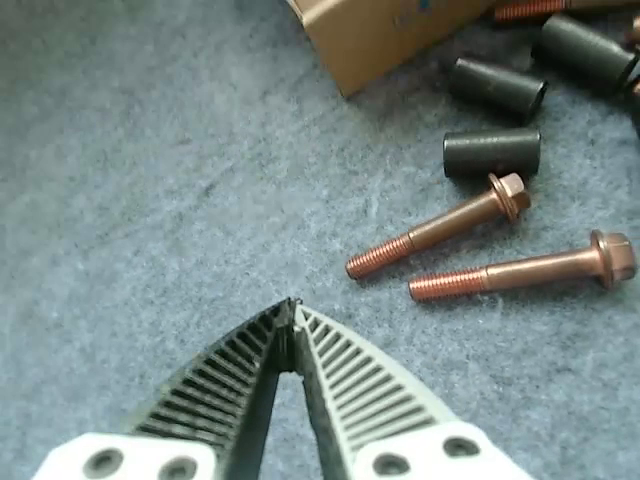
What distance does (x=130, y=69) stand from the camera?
278mm

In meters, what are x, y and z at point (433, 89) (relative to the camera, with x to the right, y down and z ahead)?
(0.050, -0.066, 0.200)

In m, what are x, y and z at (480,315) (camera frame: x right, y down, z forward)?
(0.060, 0.028, 0.169)

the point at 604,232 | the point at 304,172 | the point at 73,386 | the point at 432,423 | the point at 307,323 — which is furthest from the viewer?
the point at 73,386

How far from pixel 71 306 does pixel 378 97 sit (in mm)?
196

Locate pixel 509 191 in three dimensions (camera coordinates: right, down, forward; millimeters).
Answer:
(68, -17, 163)

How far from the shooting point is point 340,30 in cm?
17.6

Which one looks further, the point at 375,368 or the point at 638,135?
the point at 638,135

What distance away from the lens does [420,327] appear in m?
0.177

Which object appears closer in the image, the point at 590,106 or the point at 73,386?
the point at 590,106

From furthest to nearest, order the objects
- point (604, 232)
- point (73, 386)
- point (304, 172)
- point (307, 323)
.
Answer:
point (73, 386)
point (304, 172)
point (604, 232)
point (307, 323)

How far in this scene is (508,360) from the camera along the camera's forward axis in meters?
0.162

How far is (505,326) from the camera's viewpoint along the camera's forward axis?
0.165 metres

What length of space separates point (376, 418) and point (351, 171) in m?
0.136

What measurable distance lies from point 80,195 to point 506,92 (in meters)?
0.234

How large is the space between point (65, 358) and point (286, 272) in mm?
135

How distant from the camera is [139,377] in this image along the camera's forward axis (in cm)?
22.0

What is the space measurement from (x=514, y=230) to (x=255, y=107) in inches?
5.51

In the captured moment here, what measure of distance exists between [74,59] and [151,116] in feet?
0.300

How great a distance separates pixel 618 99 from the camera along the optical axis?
171mm

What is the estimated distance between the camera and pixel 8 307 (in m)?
0.267

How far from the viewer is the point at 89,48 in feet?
0.977

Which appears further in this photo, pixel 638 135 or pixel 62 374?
pixel 62 374
